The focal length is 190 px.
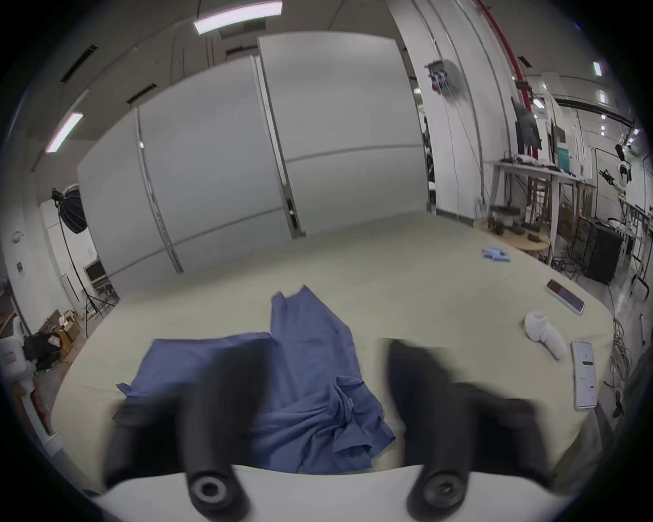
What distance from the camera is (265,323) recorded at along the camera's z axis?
45.4 centimetres

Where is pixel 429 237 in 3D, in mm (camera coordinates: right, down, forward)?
(416, -96, 707)

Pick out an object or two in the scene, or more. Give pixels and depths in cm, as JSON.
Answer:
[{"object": "shirt", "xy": [311, 370], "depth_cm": 31.1}, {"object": "small blue cloth", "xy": [495, 254], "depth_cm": 49.6}]

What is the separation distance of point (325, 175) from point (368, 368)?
1.260 m

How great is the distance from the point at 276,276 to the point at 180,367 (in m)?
0.428

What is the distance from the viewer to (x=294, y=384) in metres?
0.288

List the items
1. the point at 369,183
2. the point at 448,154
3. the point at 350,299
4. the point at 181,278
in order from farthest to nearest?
the point at 448,154
the point at 369,183
the point at 181,278
the point at 350,299

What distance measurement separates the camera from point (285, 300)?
0.497 meters

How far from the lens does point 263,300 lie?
546 millimetres

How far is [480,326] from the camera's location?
304mm

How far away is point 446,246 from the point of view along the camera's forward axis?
61.8 cm

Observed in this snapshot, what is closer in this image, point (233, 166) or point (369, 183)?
point (233, 166)

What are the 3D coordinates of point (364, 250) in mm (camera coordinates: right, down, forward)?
(142, -40, 714)

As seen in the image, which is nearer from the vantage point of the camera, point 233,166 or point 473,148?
point 233,166

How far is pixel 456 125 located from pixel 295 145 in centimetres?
172.4

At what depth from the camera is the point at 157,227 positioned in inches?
43.42

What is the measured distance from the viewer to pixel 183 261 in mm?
1261
